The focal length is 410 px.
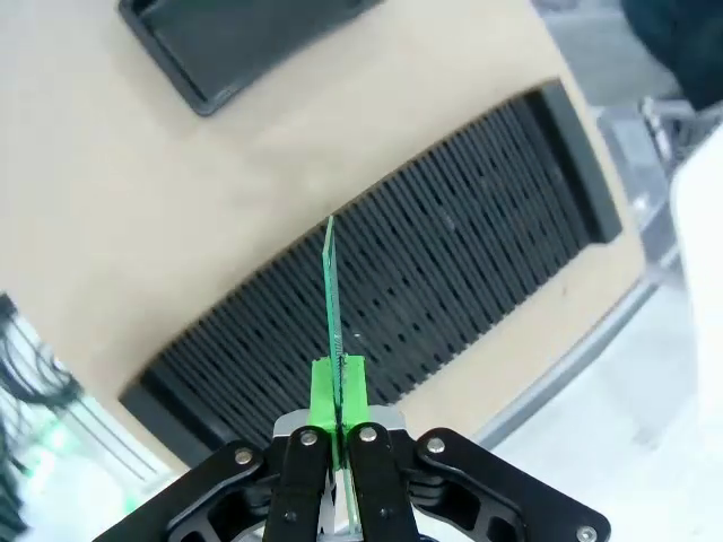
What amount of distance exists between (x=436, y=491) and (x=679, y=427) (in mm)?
1458

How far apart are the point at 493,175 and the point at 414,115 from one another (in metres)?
0.09

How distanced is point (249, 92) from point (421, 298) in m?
0.23

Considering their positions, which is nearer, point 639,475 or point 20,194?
point 20,194

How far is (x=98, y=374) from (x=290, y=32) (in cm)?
35.2

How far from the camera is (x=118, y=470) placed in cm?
48.3

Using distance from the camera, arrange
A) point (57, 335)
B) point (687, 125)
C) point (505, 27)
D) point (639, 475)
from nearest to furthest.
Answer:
1. point (57, 335)
2. point (505, 27)
3. point (639, 475)
4. point (687, 125)

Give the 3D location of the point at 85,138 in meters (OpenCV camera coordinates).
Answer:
(-0.234, -0.120, 0.276)

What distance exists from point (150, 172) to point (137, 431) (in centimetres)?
24.9

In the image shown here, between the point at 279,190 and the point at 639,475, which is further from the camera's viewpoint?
the point at 639,475

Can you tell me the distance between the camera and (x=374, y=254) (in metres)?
0.34

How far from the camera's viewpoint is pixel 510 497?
0.08 metres

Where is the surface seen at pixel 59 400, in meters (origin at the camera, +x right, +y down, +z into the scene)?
(-0.420, 0.167, 0.440)

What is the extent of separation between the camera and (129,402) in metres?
0.29

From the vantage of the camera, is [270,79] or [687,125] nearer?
[270,79]

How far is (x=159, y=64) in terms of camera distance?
0.26 metres

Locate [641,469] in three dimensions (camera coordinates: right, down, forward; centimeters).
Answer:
(90.6, 61.6, 101.2)

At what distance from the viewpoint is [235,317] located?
32.2 centimetres

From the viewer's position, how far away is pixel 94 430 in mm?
461

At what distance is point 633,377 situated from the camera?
4.368ft

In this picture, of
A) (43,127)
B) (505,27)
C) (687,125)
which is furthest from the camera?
(687,125)

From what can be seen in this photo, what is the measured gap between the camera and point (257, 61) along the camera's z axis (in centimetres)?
29.4

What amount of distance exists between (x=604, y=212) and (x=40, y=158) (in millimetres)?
534
